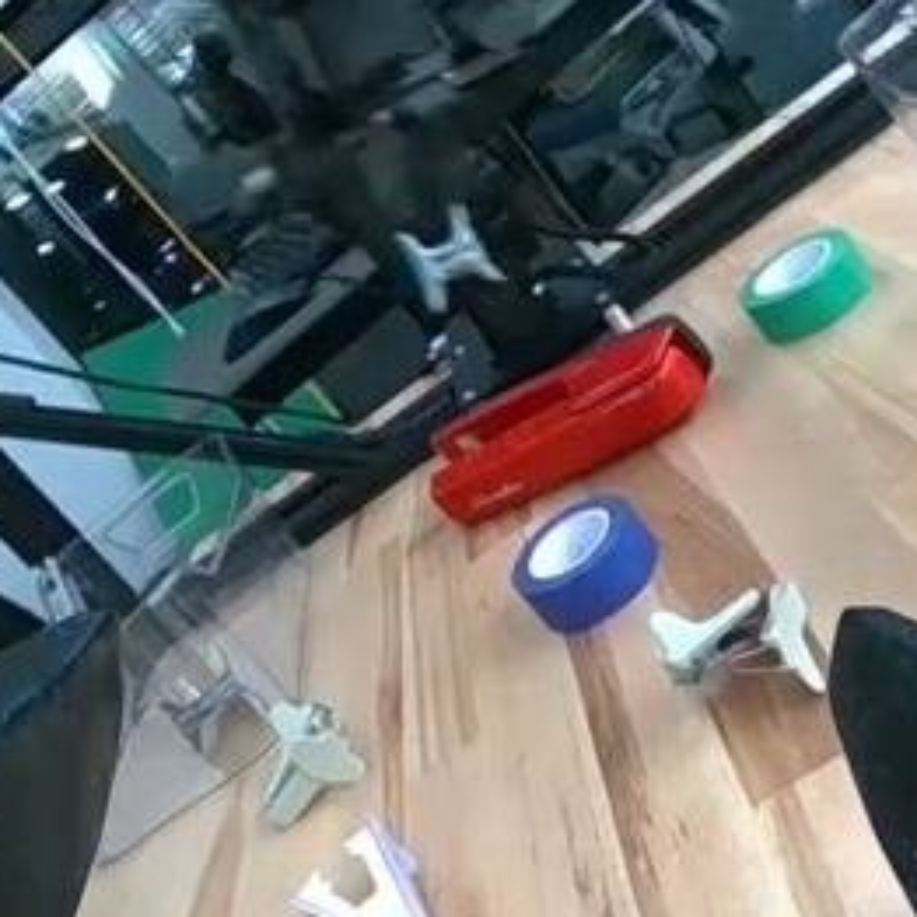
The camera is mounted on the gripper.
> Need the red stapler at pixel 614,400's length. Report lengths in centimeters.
17.1 centimeters
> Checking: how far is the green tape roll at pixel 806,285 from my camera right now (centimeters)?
54.9 centimeters
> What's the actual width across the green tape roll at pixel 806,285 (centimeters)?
5.8 centimeters
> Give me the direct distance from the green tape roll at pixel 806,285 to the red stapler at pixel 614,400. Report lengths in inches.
4.2 inches
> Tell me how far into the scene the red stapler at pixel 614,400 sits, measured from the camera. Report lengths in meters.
0.579 meters
